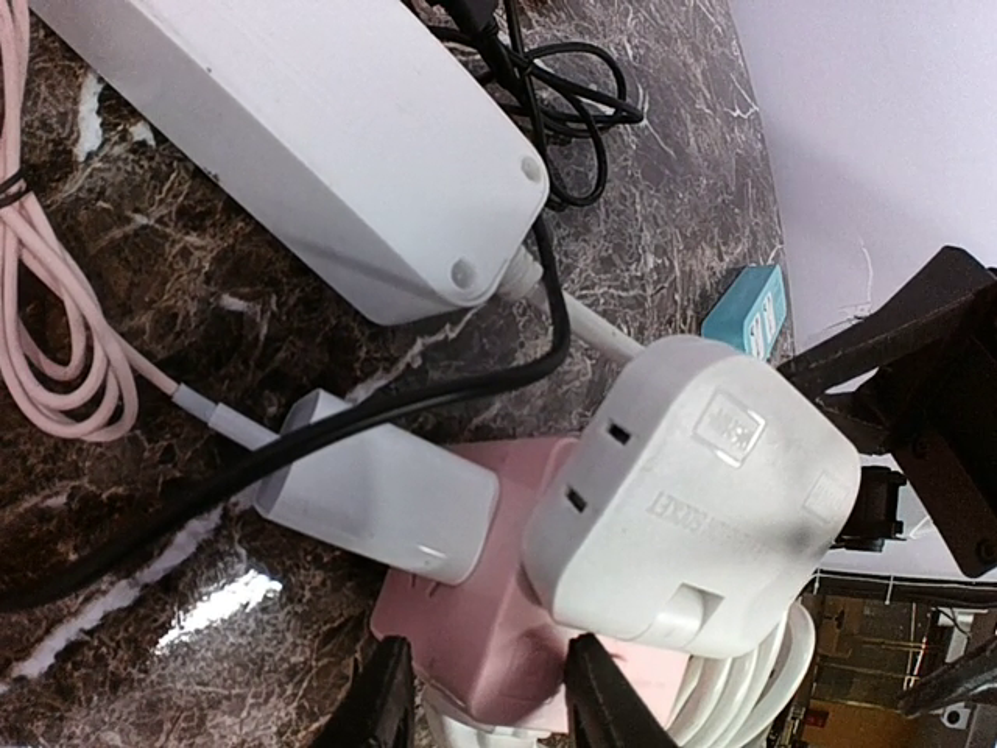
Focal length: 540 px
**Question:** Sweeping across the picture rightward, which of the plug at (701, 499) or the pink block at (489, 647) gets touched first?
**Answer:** The pink block

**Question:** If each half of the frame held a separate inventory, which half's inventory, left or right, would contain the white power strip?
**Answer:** Left

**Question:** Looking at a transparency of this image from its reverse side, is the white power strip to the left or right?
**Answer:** Right

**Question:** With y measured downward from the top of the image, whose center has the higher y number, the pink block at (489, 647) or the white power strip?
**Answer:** The pink block

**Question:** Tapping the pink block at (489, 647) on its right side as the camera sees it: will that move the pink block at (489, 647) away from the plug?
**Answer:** Yes

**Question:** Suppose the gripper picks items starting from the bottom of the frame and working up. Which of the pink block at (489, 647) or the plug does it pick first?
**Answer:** The pink block

